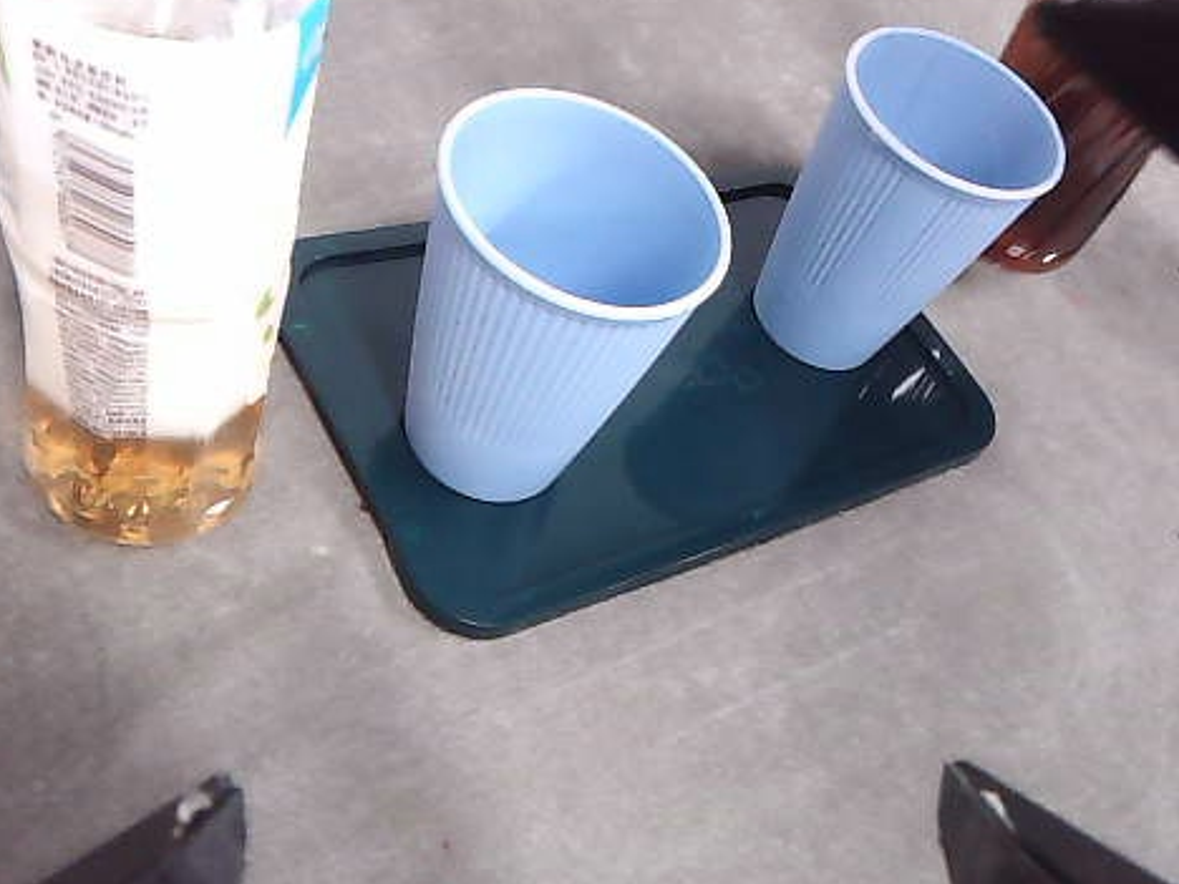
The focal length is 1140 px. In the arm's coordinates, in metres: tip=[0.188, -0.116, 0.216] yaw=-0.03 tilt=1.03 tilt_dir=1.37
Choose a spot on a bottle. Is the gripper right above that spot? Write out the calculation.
Bottle: at (154, 49)
Going straight down, the gripper lands: below the picture
Offset right in the picture ≈ -0.075 m
Offset up in the picture ≈ 0.135 m
Picture right, in the arm's axes = (cos(yaw), sin(yaw)) = (cos(-0.03), sin(-0.03)) = (1.000, -0.030)
Picture up, in the arm's axes = (-sin(yaw), cos(yaw)) = (0.030, 1.000)
Move = offset right × picture right + offset up × picture up = -0.075 × (1.000, -0.030) + 0.135 × (0.030, 1.000) = (-0.071, 0.137) m
Target = tip + move = (0.188, -0.116) + (-0.071, 0.137) = (0.117, 0.021) m
Distance to move = √((-0.071)² + 0.137²) = 0.154 m
Lined up (within 0.02 m)? 0.154 ≥ 0.02, so no
